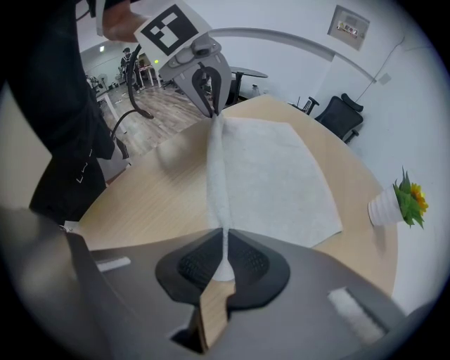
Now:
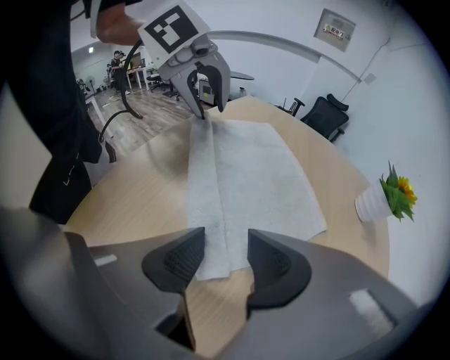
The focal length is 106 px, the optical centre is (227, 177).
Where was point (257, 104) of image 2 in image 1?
[275, 103]
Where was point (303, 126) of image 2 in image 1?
[319, 126]
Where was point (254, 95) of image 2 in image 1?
[267, 92]
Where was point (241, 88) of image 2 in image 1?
[254, 86]
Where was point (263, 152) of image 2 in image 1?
[284, 153]
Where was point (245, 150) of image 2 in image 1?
[267, 150]
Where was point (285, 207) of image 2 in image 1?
[305, 207]
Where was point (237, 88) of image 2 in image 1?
[249, 85]
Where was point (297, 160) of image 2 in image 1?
[316, 162]
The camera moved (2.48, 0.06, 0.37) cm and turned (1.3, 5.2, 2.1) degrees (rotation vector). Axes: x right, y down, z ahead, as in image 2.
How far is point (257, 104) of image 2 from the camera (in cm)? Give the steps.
Match in image 1: (275, 103)
Lens distortion: too large to triangulate
Estimated depth ≈ 37.5 cm
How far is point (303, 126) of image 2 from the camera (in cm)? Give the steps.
Match in image 1: (319, 126)
Lens distortion: too large to triangulate
Estimated depth ≈ 35.3 cm
